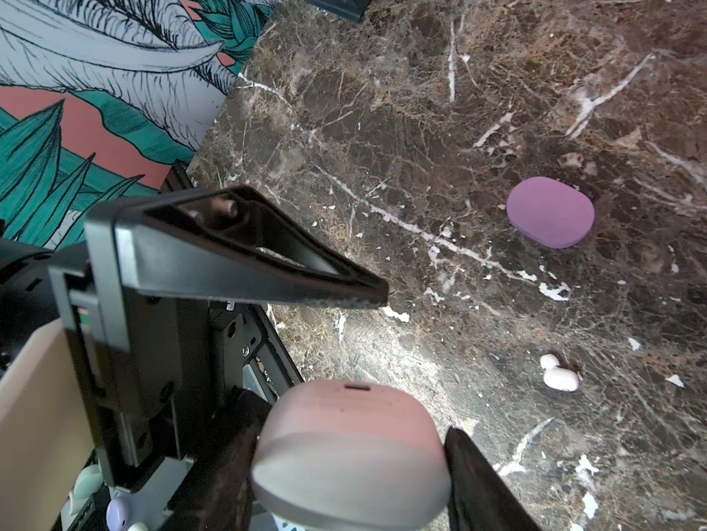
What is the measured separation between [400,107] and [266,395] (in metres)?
0.361

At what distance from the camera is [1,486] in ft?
0.254

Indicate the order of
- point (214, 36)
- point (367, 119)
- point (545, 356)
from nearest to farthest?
point (545, 356)
point (367, 119)
point (214, 36)

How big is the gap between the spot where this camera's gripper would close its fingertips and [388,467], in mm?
17

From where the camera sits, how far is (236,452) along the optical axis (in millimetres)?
79

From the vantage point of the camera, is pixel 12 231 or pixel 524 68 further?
pixel 12 231

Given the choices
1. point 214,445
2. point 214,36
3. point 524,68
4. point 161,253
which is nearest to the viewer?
point 161,253

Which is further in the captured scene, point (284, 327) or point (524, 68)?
point (284, 327)

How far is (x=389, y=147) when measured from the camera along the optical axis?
340 millimetres

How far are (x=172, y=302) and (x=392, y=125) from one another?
30.5cm

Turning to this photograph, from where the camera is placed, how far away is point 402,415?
0.085 meters

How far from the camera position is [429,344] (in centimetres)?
28.5

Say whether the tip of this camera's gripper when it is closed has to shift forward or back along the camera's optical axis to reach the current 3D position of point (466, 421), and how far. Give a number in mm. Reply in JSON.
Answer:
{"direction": "forward", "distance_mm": 166}

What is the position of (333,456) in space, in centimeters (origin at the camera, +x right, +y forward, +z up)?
(-0.6, 8.1, -5.0)

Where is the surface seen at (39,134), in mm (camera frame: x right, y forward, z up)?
(-470, 441, 183)

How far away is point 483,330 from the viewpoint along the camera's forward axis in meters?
0.263

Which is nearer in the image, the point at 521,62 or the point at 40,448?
the point at 40,448

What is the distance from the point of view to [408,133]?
329 millimetres

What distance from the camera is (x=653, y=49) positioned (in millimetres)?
234

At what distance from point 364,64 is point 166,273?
38.0cm

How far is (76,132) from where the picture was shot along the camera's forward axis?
18.38 inches

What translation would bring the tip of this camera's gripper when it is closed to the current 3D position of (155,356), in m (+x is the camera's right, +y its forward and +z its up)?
(-0.067, 0.011, 0.023)

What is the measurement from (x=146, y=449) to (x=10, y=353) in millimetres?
65

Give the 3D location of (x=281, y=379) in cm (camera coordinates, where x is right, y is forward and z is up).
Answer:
(-9.0, 36.7, -13.5)

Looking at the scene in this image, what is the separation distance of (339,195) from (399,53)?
16.4cm

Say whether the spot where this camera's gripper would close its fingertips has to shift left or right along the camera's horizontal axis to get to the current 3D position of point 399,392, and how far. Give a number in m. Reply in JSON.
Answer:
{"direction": "right", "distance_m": 0.017}
